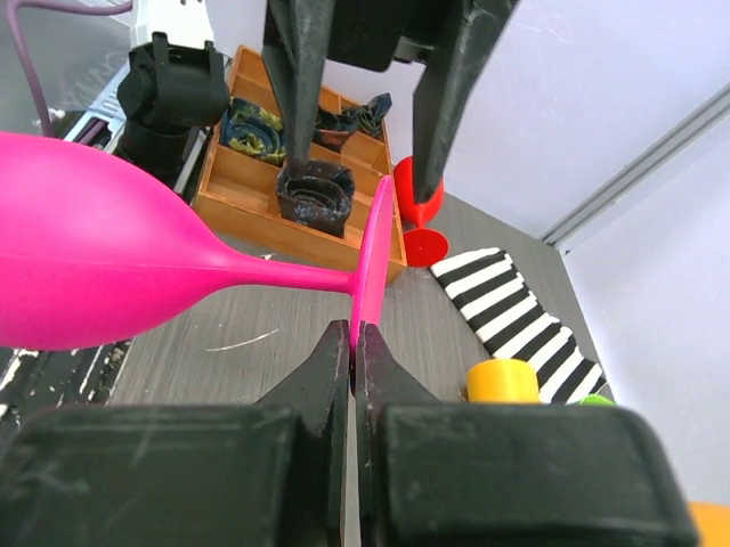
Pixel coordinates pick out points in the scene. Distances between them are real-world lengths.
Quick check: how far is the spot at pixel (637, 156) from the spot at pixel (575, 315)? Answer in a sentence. The distance is about 32.4 cm.
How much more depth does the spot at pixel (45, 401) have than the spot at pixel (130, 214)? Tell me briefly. About 18.5 cm further away.
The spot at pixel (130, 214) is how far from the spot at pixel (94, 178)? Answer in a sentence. I get 1.6 cm.
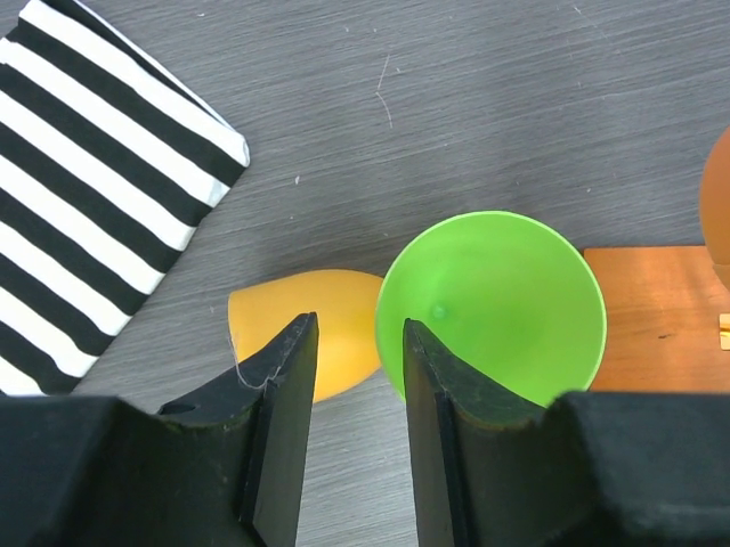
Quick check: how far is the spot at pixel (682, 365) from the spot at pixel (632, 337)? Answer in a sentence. The distance is about 3.9 cm.
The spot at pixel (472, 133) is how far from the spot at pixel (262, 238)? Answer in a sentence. I get 17.2 cm.
